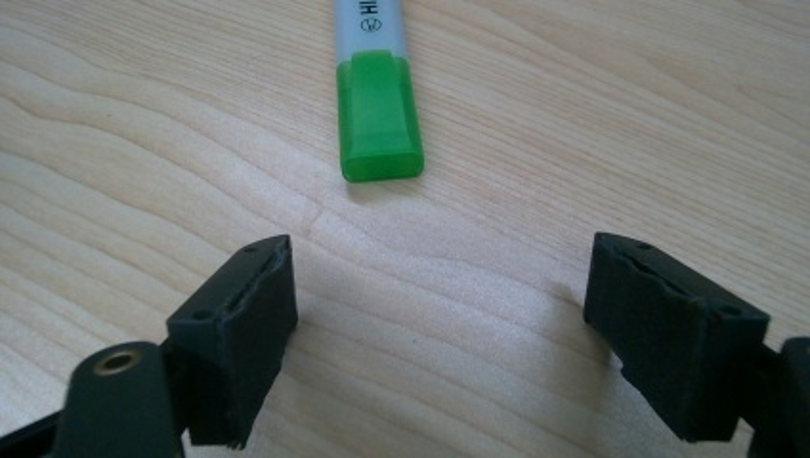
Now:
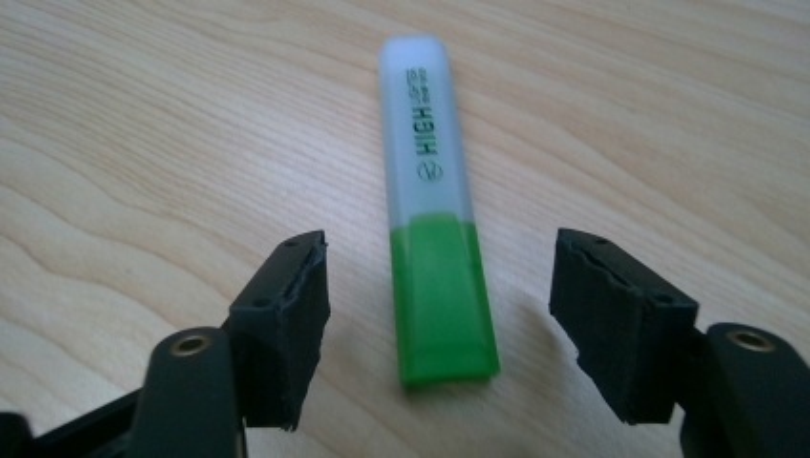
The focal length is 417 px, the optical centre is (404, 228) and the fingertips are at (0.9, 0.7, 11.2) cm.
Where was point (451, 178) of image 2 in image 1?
[390, 28]
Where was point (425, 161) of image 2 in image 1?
[367, 18]
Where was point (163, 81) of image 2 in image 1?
out of view
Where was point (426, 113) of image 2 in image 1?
out of view
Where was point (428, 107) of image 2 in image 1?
out of view
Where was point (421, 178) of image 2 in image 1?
[363, 29]
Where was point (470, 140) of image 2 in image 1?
[412, 19]
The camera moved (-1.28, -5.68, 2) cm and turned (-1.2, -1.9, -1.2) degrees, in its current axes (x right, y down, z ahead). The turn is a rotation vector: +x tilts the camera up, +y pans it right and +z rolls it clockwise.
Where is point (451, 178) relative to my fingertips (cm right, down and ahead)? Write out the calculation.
Same point in image 1: (390, 28)
Lens distortion: small
Corrected for the turn = (390, 28) rotated by (1.2, 1.9, 1.2) degrees = (408, 17)
Parallax in y = 17 - 178 = -161 px
Pixels from centre = 17 - 228 = -211 px
Depth = (focal length * move down - pixels from centre * move ahead) / parallax = (417 * (-5.68) - (-211) * 2) / (-161) = (-2368.56 - (-422)) / (-161) = -1946.56 / (-161) = 12.1 cm
Right of the camera = (x - centre x) * depth / focal length = (451 - 404) * 12.1 / 417 = 1.4 cm
Down from the camera = (y - centre y) * depth / focal length = (178 - 228) * 12.1 / 417 = -1.5 cm
Offset = (right, down, depth) - fingertips = (1.4, -1.5, 12.1) - (0.9, 0.7, 11.2) = (0.5, -2.2, 0.9) cm
Between the fingers? maybe
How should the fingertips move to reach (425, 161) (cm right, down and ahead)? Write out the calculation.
Same point in image 1: (367, 18)
Lens distortion: small
Corrected for the turn = (367, 18) rotated by (1.2, 1.9, 1.2) degrees = (385, 7)
Parallax in y = 7 - 161 = -154 px
Pixels from centre = 7 - 228 = -221 px
Depth = (focal length * move down - pixels from centre * move ahead) / parallax = (417 * (-5.68) - (-221) * 2) / (-154) = (-2368.56 - (-442)) / (-154) = -1926.56 / (-154) = 12.5 cm
Right of the camera = (x - centre x) * depth / focal length = (425 - 404) * 12.5 / 417 = 0.6 cm
Down from the camera = (y - centre y) * depth / focal length = (161 - 228) * 12.5 / 417 = -2.0 cm
Offset = (right, down, depth) - fingertips = (0.6, -2.0, 12.5) - (0.9, 0.7, 11.2) = (-0.3, -2.7, 1.3) cm
Between the fingers? no
